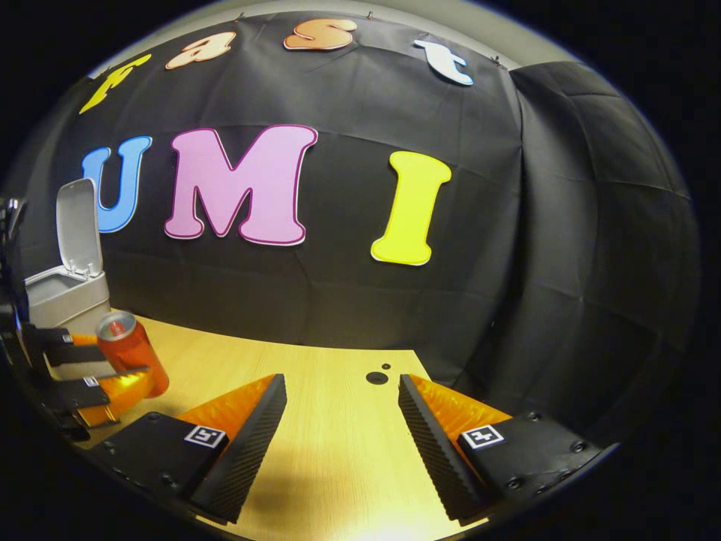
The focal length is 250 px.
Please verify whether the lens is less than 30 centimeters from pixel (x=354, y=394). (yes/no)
No
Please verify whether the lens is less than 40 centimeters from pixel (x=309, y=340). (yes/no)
No
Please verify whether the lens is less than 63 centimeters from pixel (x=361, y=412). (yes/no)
Yes
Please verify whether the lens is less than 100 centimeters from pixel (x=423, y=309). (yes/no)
Yes
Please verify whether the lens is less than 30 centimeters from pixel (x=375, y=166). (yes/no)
No
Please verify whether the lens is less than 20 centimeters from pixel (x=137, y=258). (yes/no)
No
